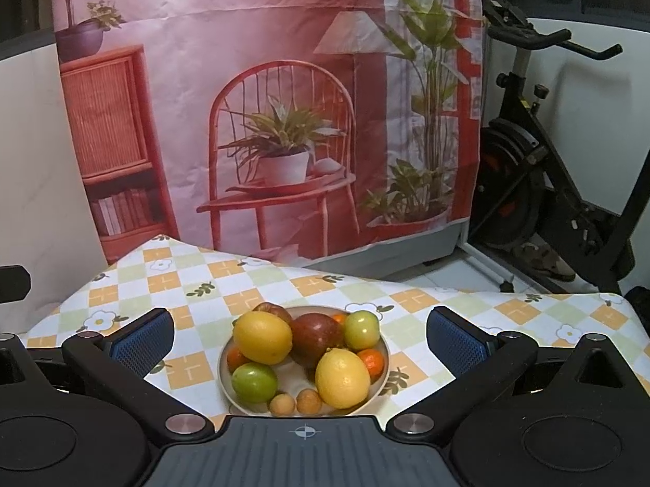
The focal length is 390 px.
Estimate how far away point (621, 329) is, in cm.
40.1
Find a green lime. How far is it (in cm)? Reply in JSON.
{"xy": [253, 382], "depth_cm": 37.2}
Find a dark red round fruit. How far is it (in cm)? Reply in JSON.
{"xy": [316, 333], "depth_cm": 40.4}
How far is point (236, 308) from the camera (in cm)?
55.6
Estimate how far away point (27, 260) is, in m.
1.13
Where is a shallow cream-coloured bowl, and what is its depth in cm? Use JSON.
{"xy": [293, 380], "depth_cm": 41.8}
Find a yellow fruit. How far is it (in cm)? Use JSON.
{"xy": [342, 378], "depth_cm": 36.4}
